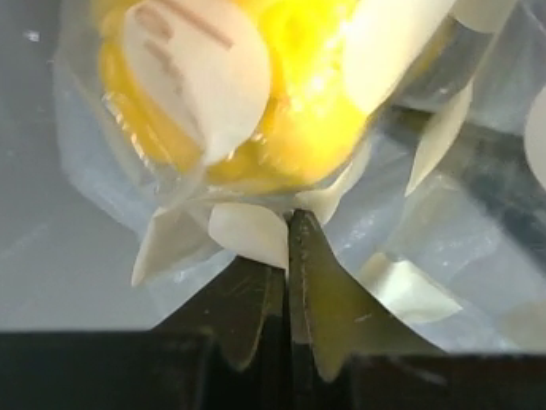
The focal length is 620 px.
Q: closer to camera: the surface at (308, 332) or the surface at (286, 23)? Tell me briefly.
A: Going with the surface at (308, 332).
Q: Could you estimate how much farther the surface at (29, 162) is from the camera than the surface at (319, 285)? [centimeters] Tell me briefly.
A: Depth difference is 5.2 centimetres.
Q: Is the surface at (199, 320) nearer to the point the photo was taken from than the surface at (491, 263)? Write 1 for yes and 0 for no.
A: 1
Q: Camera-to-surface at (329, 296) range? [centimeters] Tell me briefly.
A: The camera is 9.9 centimetres from the surface at (329, 296).
